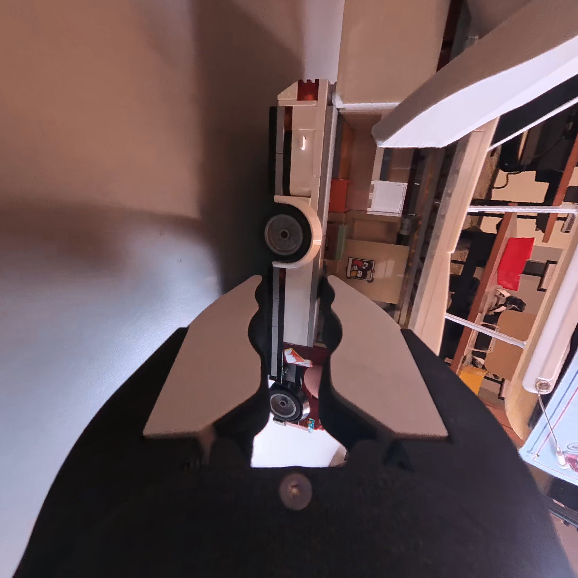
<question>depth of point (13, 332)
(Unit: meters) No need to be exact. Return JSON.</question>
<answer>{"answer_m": 0.10}</answer>
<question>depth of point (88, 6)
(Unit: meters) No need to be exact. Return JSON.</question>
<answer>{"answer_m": 0.09}</answer>
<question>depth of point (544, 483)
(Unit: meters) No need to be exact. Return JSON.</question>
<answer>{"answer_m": 3.27}</answer>
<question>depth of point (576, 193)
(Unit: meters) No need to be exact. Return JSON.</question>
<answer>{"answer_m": 1.30}</answer>
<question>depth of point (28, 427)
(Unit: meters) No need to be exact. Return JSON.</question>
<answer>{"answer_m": 0.10}</answer>
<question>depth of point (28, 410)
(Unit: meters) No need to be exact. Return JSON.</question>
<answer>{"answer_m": 0.10}</answer>
